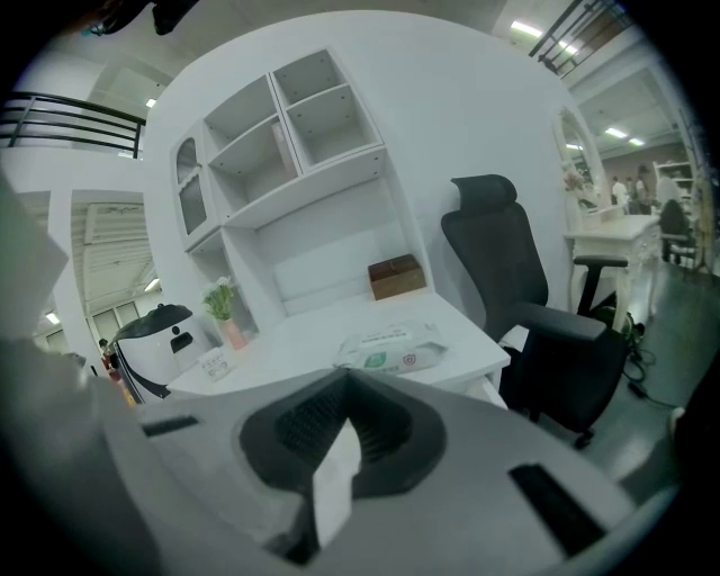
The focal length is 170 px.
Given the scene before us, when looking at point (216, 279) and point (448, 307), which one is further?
point (216, 279)

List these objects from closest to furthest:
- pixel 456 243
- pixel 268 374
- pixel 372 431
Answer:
pixel 372 431 → pixel 268 374 → pixel 456 243

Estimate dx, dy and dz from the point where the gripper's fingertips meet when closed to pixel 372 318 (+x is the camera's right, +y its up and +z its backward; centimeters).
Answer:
(5.7, -3.9, -38.7)

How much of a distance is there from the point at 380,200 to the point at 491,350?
68.4cm

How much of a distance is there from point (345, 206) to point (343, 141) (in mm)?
314

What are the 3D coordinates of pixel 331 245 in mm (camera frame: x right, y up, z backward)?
(-113, 192, -763)

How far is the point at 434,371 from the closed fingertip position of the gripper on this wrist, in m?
0.191

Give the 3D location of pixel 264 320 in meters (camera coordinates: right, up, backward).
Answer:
(-0.400, -0.143, -0.690)

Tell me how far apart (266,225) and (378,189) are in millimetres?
568

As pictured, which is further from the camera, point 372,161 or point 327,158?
point 327,158

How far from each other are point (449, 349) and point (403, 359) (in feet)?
0.303

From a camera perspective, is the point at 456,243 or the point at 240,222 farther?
the point at 240,222

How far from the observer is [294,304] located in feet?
2.793

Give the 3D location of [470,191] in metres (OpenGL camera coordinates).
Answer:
(0.445, 0.371, -0.534)

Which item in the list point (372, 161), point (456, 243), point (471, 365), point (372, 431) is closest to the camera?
point (372, 431)

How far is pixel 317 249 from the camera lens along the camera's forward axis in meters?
0.773

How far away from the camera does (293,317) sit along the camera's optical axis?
80.2cm

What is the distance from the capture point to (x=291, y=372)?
1.131ft

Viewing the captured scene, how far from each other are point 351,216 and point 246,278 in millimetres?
528

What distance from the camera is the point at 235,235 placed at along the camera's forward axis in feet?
2.062

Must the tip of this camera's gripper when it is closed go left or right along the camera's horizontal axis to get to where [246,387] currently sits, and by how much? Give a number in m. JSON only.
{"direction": "left", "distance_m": 0.245}

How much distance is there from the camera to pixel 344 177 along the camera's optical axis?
0.577 meters

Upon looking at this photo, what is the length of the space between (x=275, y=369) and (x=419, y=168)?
35.62 inches

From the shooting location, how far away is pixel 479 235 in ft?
1.839

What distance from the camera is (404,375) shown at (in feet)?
0.793

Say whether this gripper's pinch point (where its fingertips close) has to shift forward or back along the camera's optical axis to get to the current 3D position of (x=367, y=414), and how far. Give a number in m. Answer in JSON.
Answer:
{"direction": "back", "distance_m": 0.024}

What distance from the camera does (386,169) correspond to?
545 millimetres
